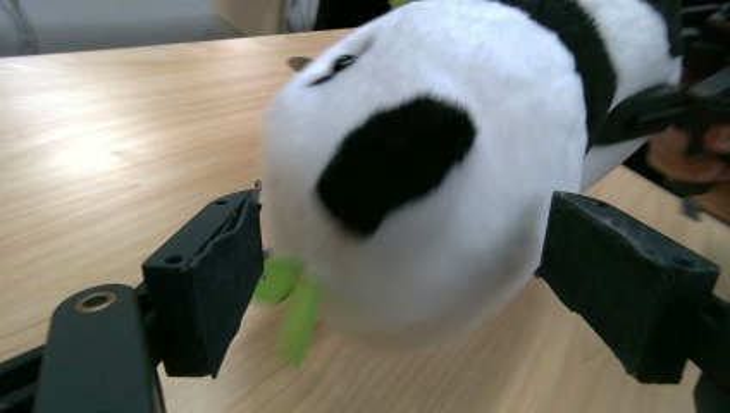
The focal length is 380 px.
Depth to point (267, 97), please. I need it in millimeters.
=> About 371 millimeters.
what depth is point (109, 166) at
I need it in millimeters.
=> The camera is 251 millimeters from point (109, 166).
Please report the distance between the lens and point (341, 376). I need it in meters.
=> Point (341, 376) sits about 0.193 meters away.
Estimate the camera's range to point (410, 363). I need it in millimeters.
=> It's 208 millimeters away.
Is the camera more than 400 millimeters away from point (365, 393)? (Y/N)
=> N
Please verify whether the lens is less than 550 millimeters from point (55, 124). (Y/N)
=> Y
